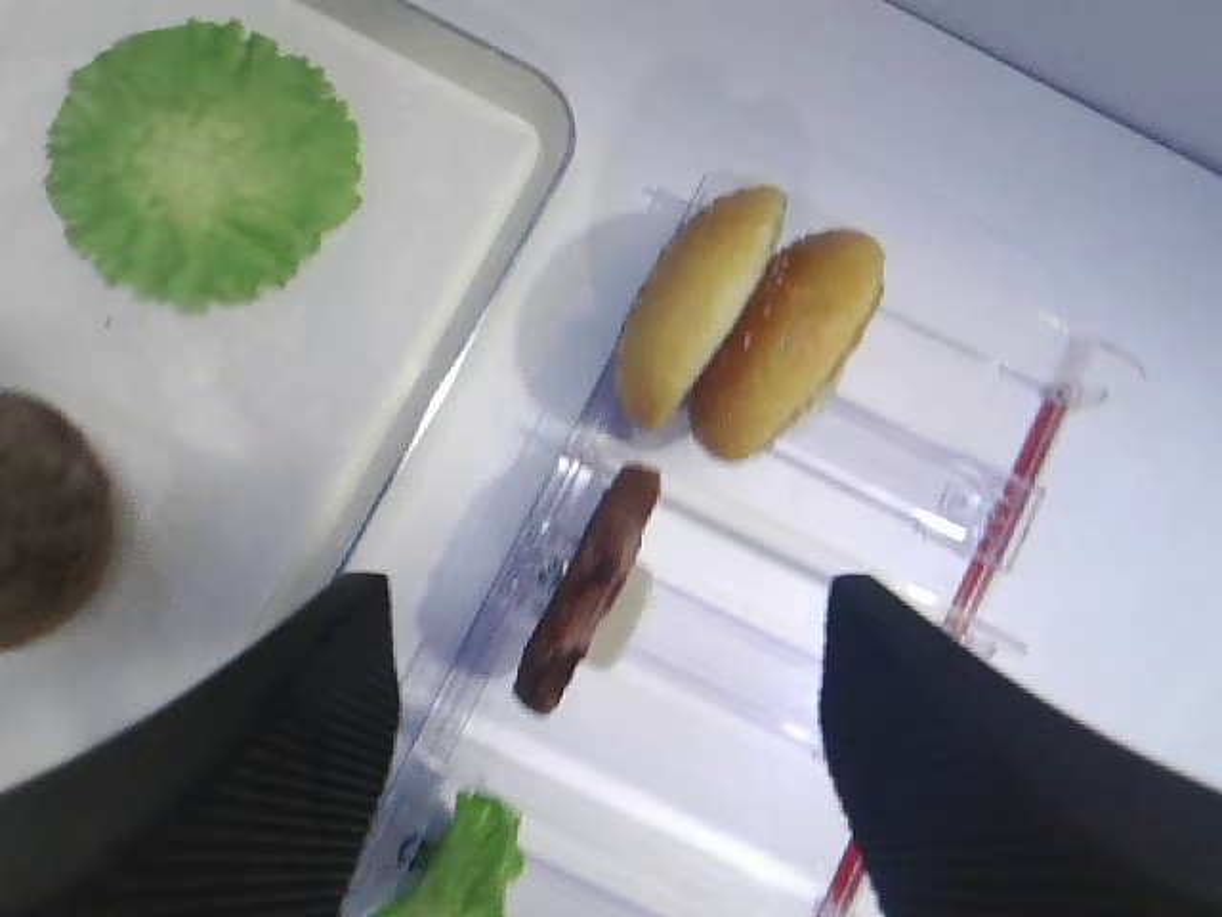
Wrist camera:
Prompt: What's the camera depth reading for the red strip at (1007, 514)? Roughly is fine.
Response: 15in

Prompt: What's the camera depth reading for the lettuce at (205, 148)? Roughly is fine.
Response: 14in

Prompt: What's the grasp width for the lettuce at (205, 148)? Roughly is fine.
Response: 4in

